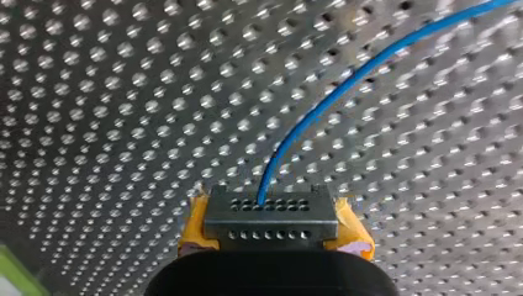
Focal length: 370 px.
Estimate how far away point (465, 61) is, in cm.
19.8
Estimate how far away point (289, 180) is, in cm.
27.0
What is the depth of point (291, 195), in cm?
12.5
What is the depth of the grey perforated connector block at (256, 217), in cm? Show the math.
Actual span ~ 4.0 cm
Opposite edges: (205, 218), (335, 217)
Span in pixels = sqrt((335 - 205)**2 + (218 - 217)**2) = 130 px
Depth = focal length * actual span / span in pixels = 370 * 4.0 / 130 = 11.4 cm
